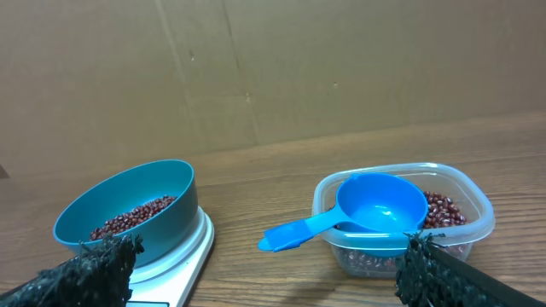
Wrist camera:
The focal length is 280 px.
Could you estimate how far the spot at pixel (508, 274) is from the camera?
around 25.7 centimeters
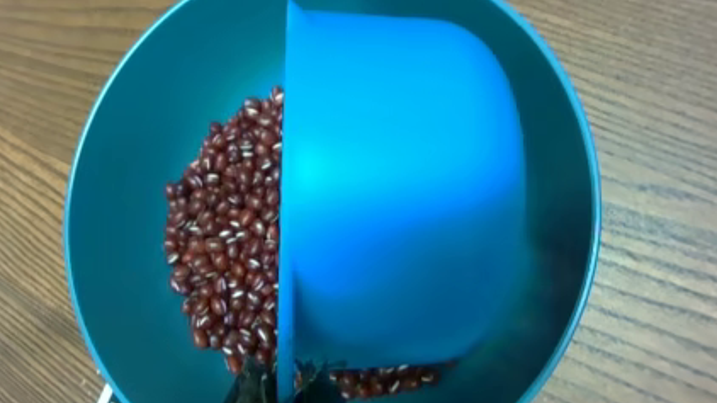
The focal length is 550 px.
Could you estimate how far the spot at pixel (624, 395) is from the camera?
around 23.3 centimeters
